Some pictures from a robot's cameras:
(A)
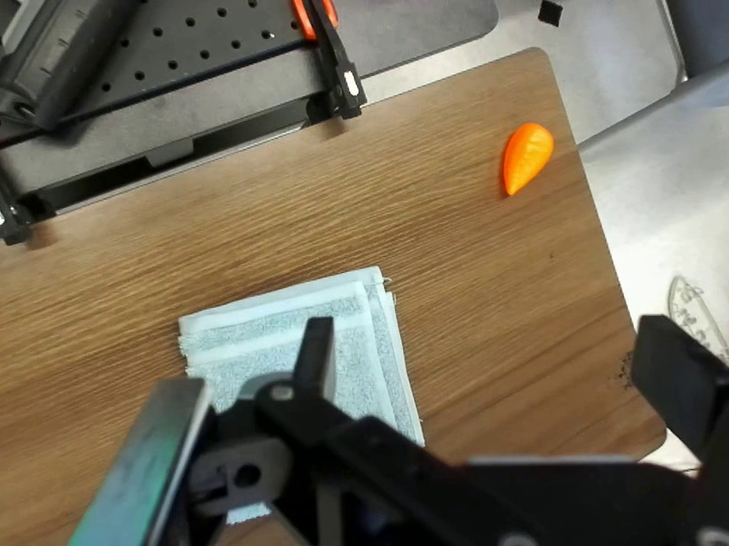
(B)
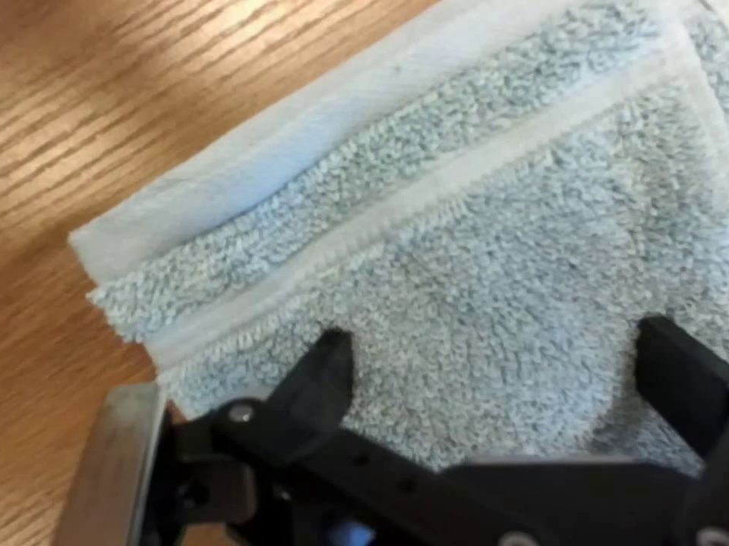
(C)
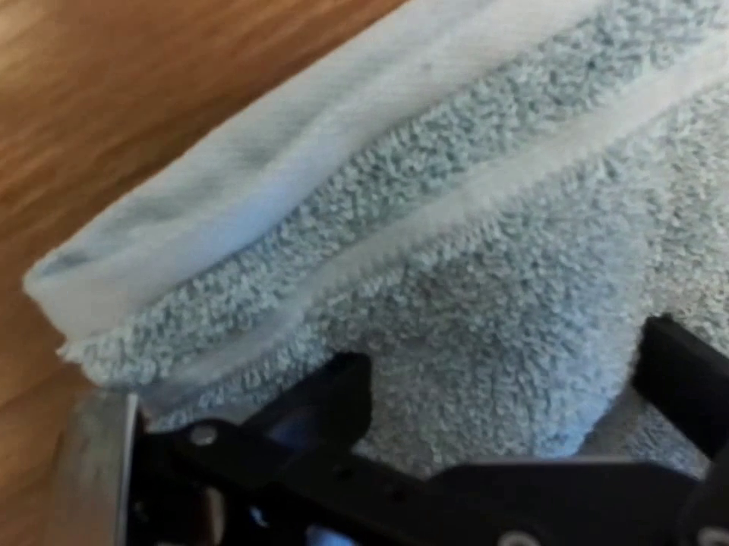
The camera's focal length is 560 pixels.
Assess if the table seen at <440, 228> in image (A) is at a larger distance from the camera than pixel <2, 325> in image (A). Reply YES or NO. YES
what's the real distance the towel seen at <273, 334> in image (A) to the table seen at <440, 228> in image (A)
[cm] 17.9 centimeters or so.
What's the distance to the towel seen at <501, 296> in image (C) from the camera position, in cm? I'd estimate 13.6 centimeters.
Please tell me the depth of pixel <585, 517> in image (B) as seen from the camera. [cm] Close to 8.1 centimeters.
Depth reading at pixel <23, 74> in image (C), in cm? 11.9 centimeters or so.
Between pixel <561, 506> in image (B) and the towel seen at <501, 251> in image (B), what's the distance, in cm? Best guess: 7.6 centimeters.
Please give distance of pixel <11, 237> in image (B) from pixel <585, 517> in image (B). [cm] Around 15.5 centimeters.
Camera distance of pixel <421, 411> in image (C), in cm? It's about 14.7 centimeters away.
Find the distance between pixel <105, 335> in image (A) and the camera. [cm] Estimated at 44.6 centimeters.
